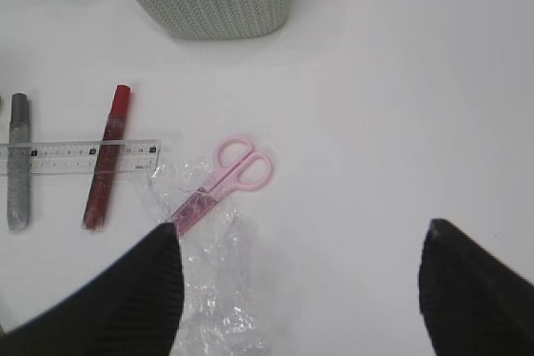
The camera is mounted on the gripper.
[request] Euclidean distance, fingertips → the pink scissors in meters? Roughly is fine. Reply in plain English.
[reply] The pink scissors are 0.26 m away.
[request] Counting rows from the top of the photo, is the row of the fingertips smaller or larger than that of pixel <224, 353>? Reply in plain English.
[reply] The row number is smaller for the fingertips.
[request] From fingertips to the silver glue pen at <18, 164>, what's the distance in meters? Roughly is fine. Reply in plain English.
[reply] approx 0.35 m
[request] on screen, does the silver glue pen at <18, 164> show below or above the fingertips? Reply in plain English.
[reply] The silver glue pen at <18, 164> appears above the fingertips in the image.
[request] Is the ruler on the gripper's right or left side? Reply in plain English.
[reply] Left!
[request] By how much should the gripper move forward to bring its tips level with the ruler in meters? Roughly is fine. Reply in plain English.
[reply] About 0.25 m, forward only.
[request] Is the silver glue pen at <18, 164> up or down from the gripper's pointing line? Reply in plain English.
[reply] Move down.
